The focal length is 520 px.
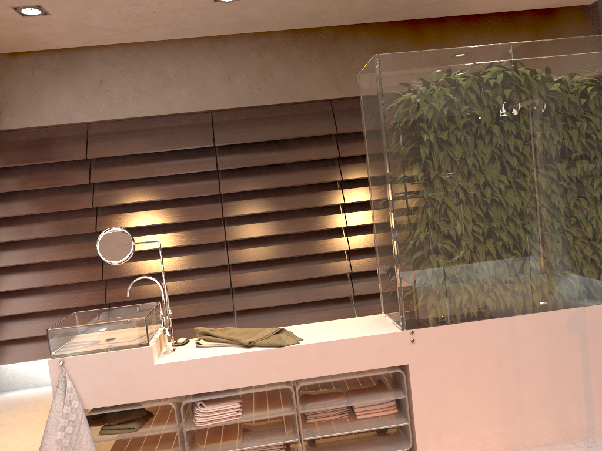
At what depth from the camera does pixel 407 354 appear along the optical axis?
7.53 feet

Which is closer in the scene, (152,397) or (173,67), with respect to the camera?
(152,397)

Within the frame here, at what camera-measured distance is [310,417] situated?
242 cm

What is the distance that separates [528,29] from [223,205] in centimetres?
293

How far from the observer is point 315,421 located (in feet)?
7.92

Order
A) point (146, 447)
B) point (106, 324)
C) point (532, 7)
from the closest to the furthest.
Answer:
point (106, 324) → point (146, 447) → point (532, 7)

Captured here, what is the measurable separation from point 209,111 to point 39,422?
99.4 inches

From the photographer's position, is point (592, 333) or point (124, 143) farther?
point (124, 143)

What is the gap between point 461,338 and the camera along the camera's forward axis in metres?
2.31

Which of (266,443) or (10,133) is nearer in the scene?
(266,443)

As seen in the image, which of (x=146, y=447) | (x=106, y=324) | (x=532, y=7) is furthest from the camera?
(x=532, y=7)

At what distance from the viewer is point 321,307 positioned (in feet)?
14.1

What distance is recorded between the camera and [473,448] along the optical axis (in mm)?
2343

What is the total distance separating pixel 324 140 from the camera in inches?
168

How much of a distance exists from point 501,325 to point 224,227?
8.34ft

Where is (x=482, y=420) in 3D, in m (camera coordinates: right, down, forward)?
(0.81, 0.88, 2.34)

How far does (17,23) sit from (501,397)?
11.4 ft

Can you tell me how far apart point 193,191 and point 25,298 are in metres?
1.55

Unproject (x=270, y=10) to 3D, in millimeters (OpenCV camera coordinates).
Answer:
(-207, -1442, 3489)

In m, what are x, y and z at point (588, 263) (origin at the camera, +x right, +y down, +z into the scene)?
(1.29, 0.17, 2.35)

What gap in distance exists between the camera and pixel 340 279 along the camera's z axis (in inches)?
170

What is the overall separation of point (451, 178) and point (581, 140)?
2.02ft

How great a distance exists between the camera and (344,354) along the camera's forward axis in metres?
2.27
